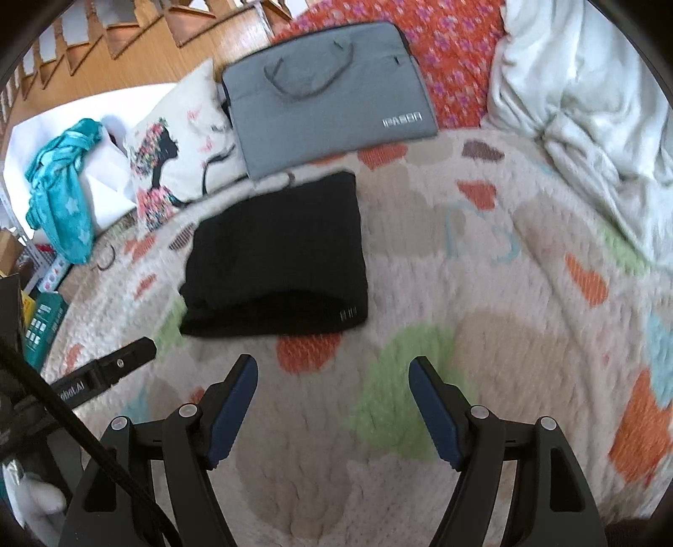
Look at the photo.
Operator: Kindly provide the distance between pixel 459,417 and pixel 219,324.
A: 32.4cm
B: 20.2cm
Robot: B
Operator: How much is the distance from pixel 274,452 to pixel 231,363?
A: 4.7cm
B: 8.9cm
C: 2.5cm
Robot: B
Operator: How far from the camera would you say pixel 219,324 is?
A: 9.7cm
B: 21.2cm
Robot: B
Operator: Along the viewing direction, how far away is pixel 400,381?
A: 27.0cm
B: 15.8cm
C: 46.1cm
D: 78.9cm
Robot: B
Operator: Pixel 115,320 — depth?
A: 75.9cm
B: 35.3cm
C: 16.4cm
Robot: B
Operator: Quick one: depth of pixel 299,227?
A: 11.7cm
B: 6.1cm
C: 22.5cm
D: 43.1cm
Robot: C
